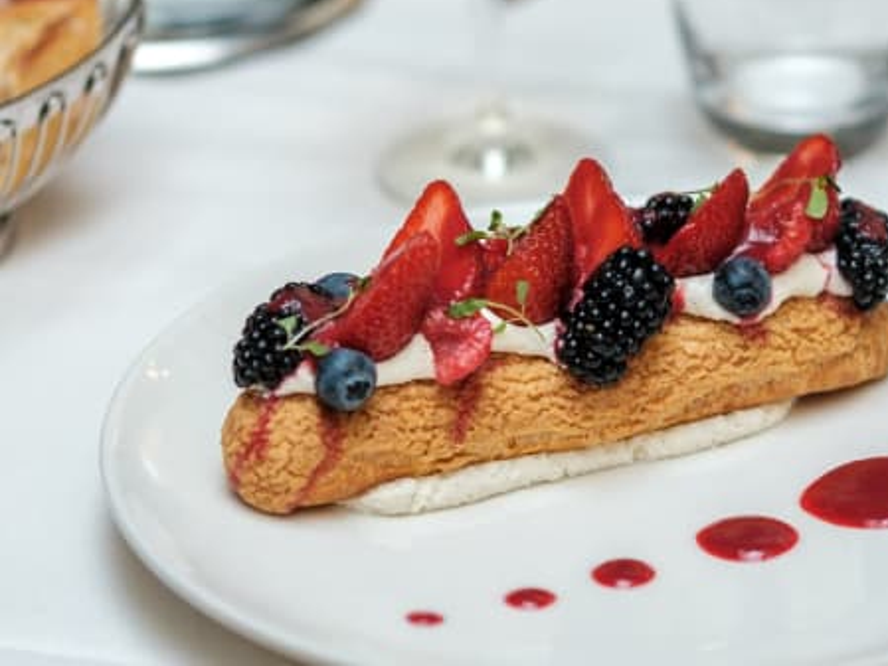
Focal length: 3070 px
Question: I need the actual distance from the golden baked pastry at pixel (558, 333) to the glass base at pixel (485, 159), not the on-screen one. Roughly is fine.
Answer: 8 in

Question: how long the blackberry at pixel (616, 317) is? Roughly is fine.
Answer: 1 in

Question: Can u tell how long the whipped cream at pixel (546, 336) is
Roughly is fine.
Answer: 5 in

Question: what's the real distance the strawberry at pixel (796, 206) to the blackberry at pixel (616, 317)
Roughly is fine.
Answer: 2 in

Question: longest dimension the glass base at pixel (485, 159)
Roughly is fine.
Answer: 2 in

